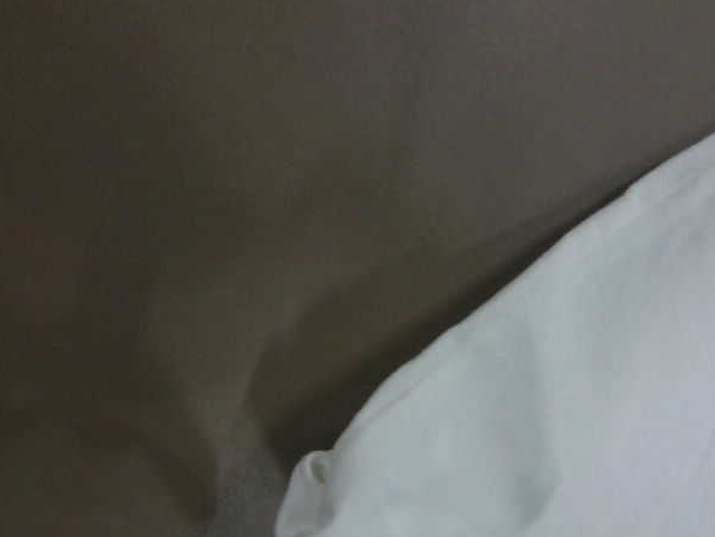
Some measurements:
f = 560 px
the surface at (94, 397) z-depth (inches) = 5.5
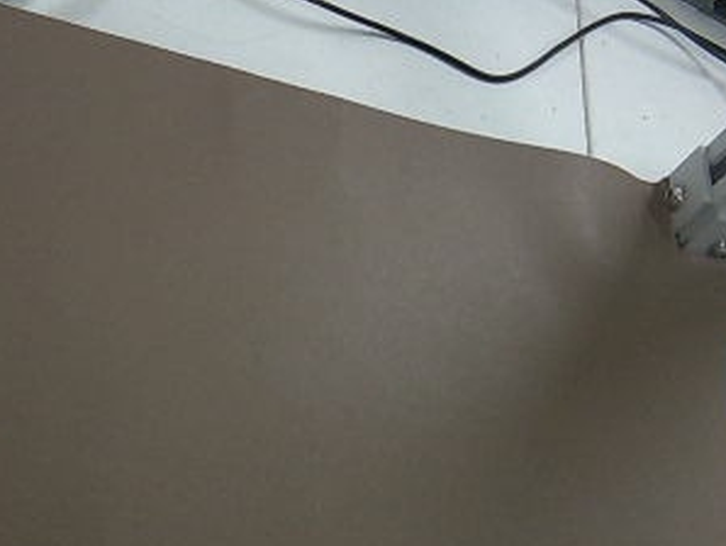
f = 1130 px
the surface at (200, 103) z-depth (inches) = 14.7
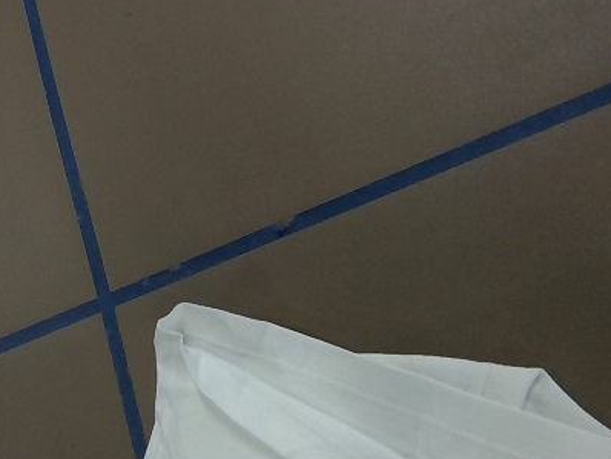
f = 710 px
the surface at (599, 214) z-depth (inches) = 14.5
